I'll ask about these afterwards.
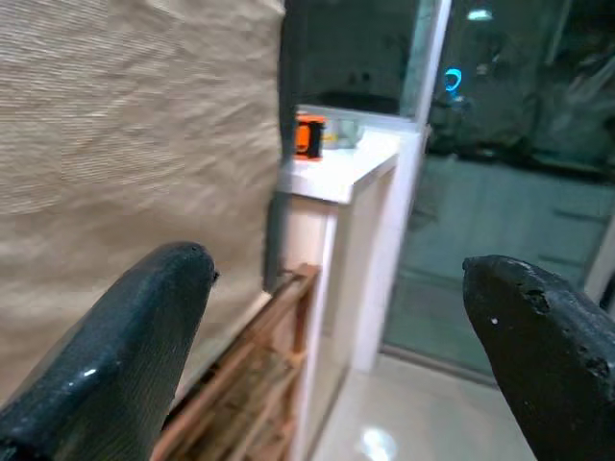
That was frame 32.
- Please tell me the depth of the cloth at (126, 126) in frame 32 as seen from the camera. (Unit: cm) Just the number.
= 24.3
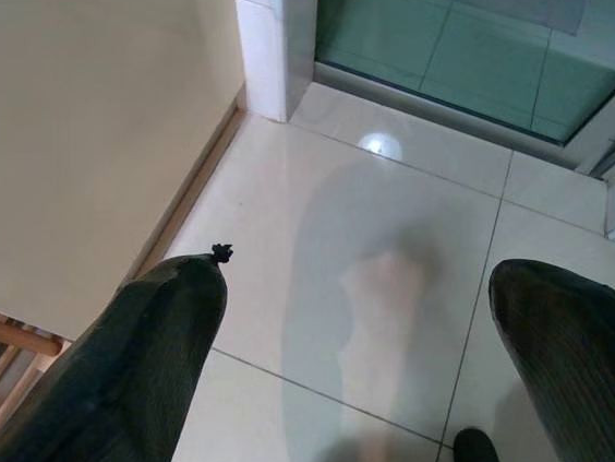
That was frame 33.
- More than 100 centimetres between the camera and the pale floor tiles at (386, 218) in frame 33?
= No.
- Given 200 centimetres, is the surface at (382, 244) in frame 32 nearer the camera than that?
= Yes.
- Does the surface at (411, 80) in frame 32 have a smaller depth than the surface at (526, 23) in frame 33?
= No.
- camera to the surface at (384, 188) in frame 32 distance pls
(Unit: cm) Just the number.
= 108.1
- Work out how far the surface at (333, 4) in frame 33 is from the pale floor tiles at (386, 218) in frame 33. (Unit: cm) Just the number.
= 44.4
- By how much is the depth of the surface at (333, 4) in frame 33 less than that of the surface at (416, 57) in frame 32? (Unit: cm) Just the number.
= 17.4
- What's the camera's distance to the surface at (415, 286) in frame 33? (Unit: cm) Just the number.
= 77.1
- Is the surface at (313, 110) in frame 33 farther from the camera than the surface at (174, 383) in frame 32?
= Yes.
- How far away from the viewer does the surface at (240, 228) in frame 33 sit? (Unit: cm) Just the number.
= 80.0
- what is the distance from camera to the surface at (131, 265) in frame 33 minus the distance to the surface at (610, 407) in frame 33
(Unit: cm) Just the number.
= 62.7
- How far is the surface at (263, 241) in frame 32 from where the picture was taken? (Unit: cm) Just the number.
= 47.2
